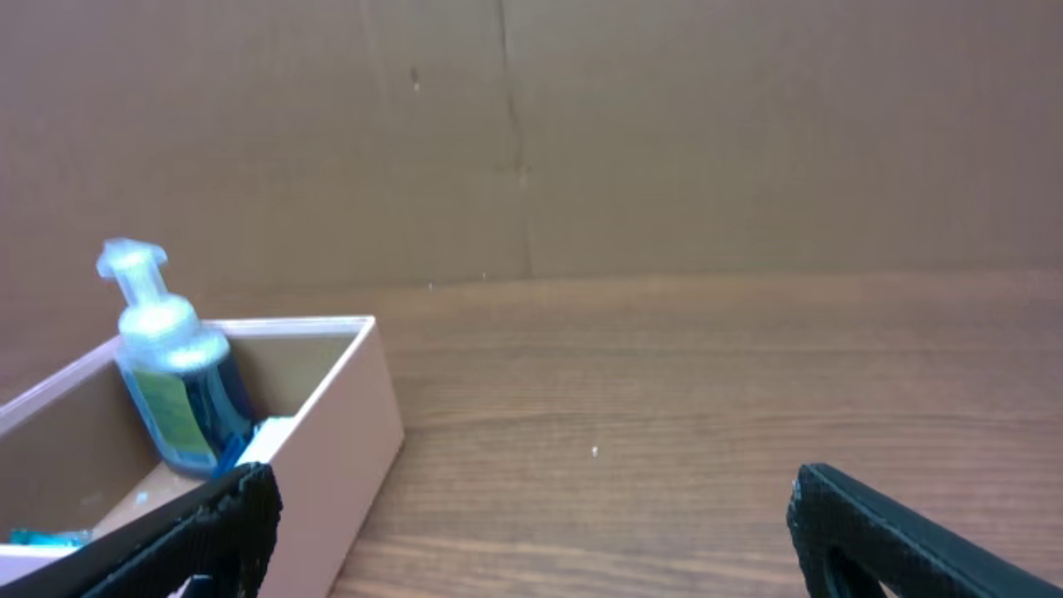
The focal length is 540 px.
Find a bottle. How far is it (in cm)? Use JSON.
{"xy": [175, 359], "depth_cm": 33.7}
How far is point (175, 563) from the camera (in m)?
0.070
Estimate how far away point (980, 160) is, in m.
0.508
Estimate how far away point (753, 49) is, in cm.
50.0
